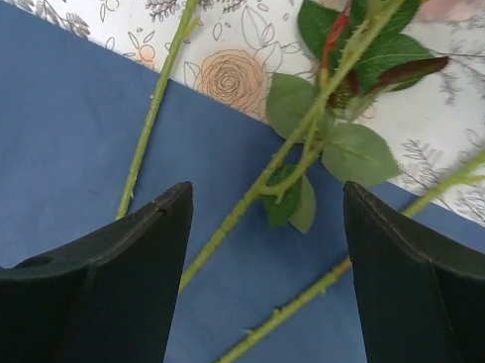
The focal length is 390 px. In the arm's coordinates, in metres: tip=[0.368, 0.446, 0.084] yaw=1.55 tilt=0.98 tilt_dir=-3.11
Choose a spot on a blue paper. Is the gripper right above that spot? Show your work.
Blue paper: at (50, 106)
Where the gripper would land: (274, 189)
Gap right in the image ≈ -0.131 m
Gap up in the image ≈ 0.046 m
Image right, in the arm's axes = (cos(yaw), sin(yaw)) = (cos(1.55), sin(1.55)) = (0.021, 1.000)
Image up, in the arm's axes = (-sin(yaw), cos(yaw)) = (-1.000, 0.021)
Move = gap right × image right + gap up × image up = -0.131 × (0.021, 1.000) + 0.046 × (-1.000, 0.021) = (-0.049, -0.130) m
New position = tip + move = (0.368, 0.446) + (-0.049, -0.130) = (0.319, 0.316) m
Distance to move = √((-0.049)² + (-0.130)²) = 0.139 m
Lined up (within 0.02 m)? 0.139 ≥ 0.02, so no
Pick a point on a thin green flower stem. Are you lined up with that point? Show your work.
Thin green flower stem: at (156, 99)
Where the gripper would land: (274, 189)
Gap right in the image ≈ -0.066 m
Gap up in the image ≈ 0.049 m
Image right, in the arm's axes = (cos(yaw), sin(yaw)) = (cos(1.55), sin(1.55)) = (0.021, 1.000)
Image up, in the arm's axes = (-sin(yaw), cos(yaw)) = (-1.000, 0.021)
Move = gap right × image right + gap up × image up = -0.066 × (0.021, 1.000) + 0.049 × (-1.000, 0.021) = (-0.050, -0.065) m
New position = tip + move = (0.368, 0.446) + (-0.050, -0.065) = (0.318, 0.381) m
Distance to move = √((-0.050)² + (-0.065)²) = 0.082 m
Lined up (within 0.02 m)? 0.082 ≥ 0.02, so no
